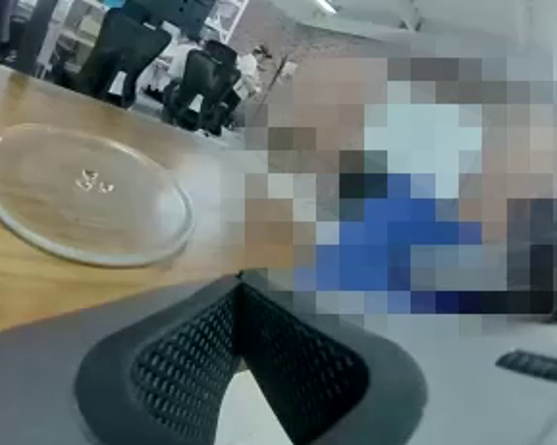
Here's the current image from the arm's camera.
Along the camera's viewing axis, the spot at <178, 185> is 40.8 centimeters out.
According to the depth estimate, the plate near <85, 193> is 26.9 centimeters from the camera.
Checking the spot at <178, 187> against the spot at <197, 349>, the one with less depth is the spot at <197, 349>.
